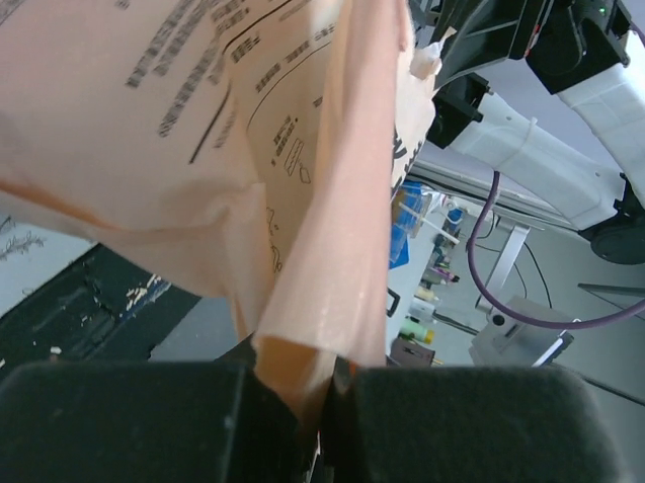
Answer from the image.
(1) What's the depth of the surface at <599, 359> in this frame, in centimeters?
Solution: Looks like 299.3 centimeters.
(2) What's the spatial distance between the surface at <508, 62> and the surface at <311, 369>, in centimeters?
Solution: It comes to 74.1 centimeters.
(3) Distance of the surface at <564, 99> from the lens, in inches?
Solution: I'd estimate 14.2 inches.
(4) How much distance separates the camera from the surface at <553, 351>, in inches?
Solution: The depth is 24.5 inches.
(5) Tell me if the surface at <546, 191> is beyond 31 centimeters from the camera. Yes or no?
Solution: yes
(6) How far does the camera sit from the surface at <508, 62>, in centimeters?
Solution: Its depth is about 65.9 centimeters.
